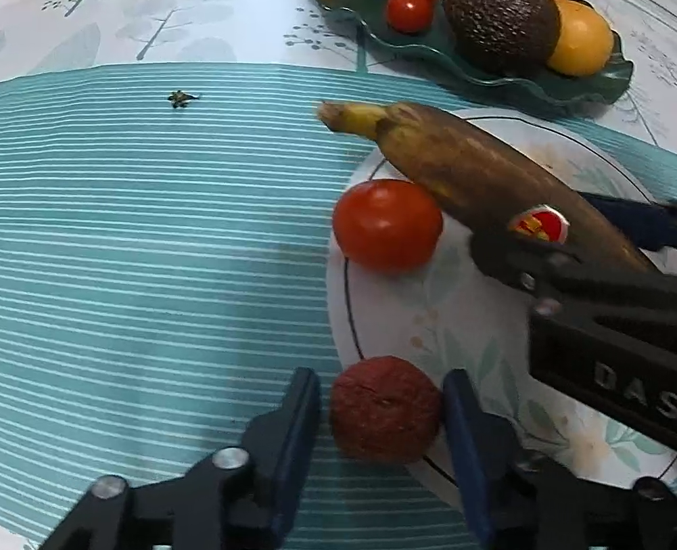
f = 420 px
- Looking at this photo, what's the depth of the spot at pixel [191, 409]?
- 0.123 meters
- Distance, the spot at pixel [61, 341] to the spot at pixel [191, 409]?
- 0.057 meters
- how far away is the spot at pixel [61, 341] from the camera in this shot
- 0.126 meters
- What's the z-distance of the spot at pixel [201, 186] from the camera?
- 0.160 meters
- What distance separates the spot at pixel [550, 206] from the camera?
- 0.132 meters
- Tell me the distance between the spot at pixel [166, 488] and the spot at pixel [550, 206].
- 0.143 meters
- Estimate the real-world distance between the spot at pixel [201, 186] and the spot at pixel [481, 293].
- 0.118 meters
